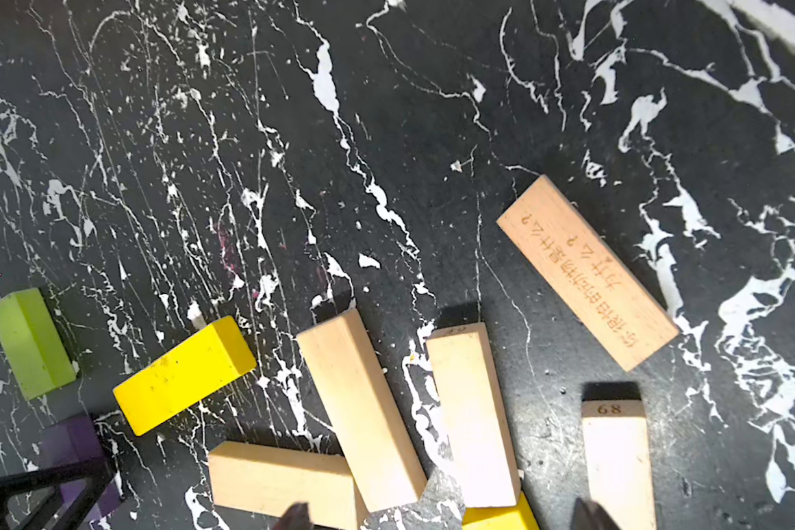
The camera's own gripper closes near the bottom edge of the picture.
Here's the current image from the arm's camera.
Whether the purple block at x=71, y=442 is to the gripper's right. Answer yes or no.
no
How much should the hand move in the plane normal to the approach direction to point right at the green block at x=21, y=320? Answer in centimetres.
left 26.0, down 6.5
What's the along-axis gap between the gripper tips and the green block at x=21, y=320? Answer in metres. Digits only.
0.170
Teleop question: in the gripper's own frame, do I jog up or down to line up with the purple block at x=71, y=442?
down
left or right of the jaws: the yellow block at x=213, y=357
left
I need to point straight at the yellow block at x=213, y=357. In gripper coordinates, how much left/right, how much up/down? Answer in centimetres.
left 12.3, down 5.9
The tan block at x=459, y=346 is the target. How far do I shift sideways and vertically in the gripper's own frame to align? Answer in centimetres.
right 0.4, down 2.9
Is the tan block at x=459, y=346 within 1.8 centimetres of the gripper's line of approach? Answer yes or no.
no
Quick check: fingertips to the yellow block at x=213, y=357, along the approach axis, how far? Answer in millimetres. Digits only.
130
